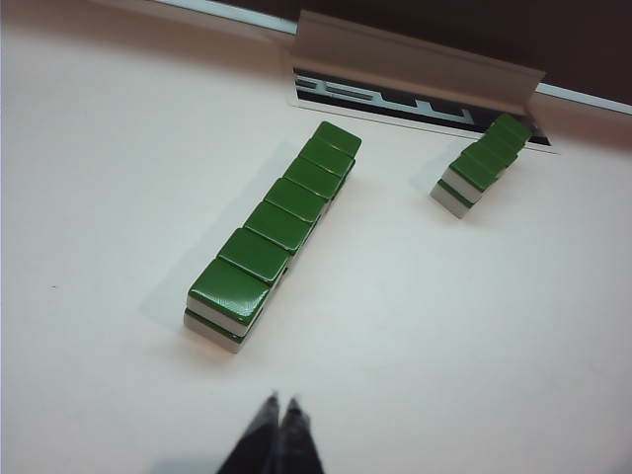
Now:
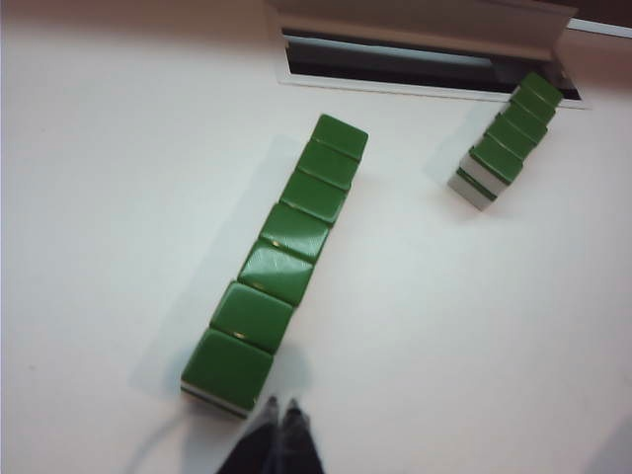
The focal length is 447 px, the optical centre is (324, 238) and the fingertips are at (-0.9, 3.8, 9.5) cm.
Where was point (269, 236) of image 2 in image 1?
[270, 201]
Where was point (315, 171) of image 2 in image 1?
[314, 159]
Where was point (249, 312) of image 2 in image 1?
[250, 250]
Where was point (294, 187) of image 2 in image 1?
[295, 168]
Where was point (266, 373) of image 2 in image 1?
[262, 297]
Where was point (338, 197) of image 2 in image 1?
[334, 182]
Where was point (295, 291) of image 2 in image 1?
[292, 241]
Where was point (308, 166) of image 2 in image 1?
[308, 154]
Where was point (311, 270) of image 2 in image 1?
[306, 229]
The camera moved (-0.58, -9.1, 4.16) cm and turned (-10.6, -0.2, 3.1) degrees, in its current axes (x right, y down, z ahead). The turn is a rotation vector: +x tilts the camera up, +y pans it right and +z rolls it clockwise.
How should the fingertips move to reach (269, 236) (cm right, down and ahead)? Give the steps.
Match in image 1: (270, 201)
Lens distortion: small
Corrected for the turn = (270, 201) rotated by (10.6, 0.2, -3.1) degrees = (266, 119)
Shift in y = 119 - 236 = -117 px
Pixels from centre = 119 - 238 = -119 px
Depth = (focal length * move down - pixels from centre * move ahead) / shift = (447 * (-9.1) - (-119) * 4.16) / (-117) = (-4067.7 - (-495.04)) / (-117) = -3572.66 / (-117) = 30.5 cm
Right of the camera = (x - centre x) * depth / focal length = (269 - 324) * 30.5 / 447 = -3.8 cm
Down from the camera = (y - centre y) * depth / focal length = (236 - 238) * 30.5 / 447 = -0.1 cm
From the fingertips = (right, down, depth) - fingertips = (-3.8, -0.1, 30.5) - (-0.9, 3.8, 9.5) = (-2.9, -3.9, 21.0) cm
Between the fingers? no
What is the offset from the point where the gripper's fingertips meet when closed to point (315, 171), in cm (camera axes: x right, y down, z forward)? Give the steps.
Match in image 1: (314, 159)
Lens distortion: small
Corrected for the turn = (314, 159) rotated by (10.6, 0.2, -3.1) degrees = (308, 71)
Shift in y = 71 - 171 = -100 px
Pixels from centre = 71 - 238 = -167 px
Depth = (focal length * move down - pixels from centre * move ahead) / shift = (447 * (-9.1) - (-167) * 4.16) / (-100) = (-4067.7 - (-694.72)) / (-100) = -3372.98 / (-100) = 33.7 cm
Right of the camera = (x - centre x) * depth / focal length = (315 - 324) * 33.7 / 447 = -0.7 cm
Down from the camera = (y - centre y) * depth / focal length = (171 - 238) * 33.7 / 447 = -5.1 cm
From the fingertips = (right, down, depth) - fingertips = (-0.7, -5.1, 33.7) - (-0.9, 3.8, 9.5) = (0.2, -8.9, 24.2) cm
Between the fingers? no
